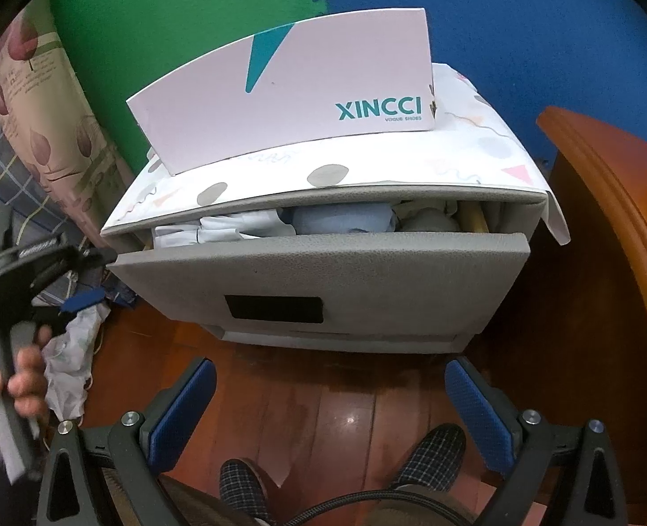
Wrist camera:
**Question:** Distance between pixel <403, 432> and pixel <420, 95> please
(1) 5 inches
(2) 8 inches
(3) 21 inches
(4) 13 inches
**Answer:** 3

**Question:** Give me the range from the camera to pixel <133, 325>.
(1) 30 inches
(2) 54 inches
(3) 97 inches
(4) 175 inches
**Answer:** 1

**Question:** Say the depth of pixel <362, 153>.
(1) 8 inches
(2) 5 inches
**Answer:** 1

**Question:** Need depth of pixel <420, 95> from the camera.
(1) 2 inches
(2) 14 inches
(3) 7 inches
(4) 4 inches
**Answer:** 3

